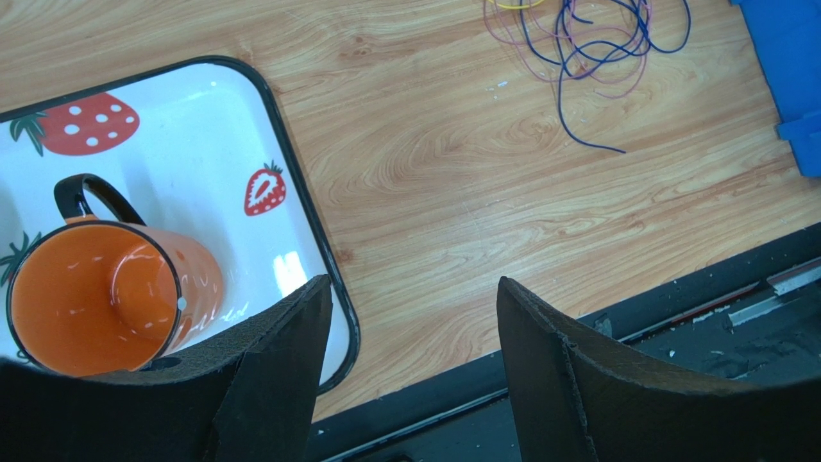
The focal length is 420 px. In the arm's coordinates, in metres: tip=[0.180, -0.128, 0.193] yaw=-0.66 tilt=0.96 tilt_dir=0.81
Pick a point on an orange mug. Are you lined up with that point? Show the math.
Orange mug: at (96, 298)
Spot straight below the gripper: (384, 275)
Offset right in the image ≈ -0.197 m
Offset up in the image ≈ -0.015 m
Image right, in the arm's axes = (cos(yaw), sin(yaw)) = (cos(-0.66), sin(-0.66)) = (0.790, -0.613)
Image up, in the arm's axes = (-sin(yaw), cos(yaw)) = (0.613, 0.790)
Move = offset right × image right + offset up × image up = -0.197 × (0.790, -0.613) + (-0.015) × (0.613, 0.790) = (-0.165, 0.109) m
New position = tip + move = (0.180, -0.128) + (-0.165, 0.109) = (0.015, -0.019) m
Distance to move = √((-0.165)² + 0.109²) = 0.198 m
Lined up (within 0.02 m)? 0.198 ≥ 0.02, so no
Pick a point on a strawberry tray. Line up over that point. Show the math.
Strawberry tray: at (285, 145)
Spot straight below the gripper: (384, 275)
Offset right in the image ≈ -0.077 m
Offset up in the image ≈ 0.098 m
Image right, in the arm's axes = (cos(yaw), sin(yaw)) = (cos(-0.66), sin(-0.66)) = (0.790, -0.613)
Image up, in the arm's axes = (-sin(yaw), cos(yaw)) = (0.613, 0.790)
Move = offset right × image right + offset up × image up = -0.077 × (0.790, -0.613) + 0.098 × (0.613, 0.790) = (-0.001, 0.125) m
New position = tip + move = (0.180, -0.128) + (-0.001, 0.125) = (0.179, -0.003) m
Distance to move = √((-0.001)² + 0.125²) = 0.125 m
Lined up before moving (within 0.02 m)? 0.125 ≥ 0.02, so no
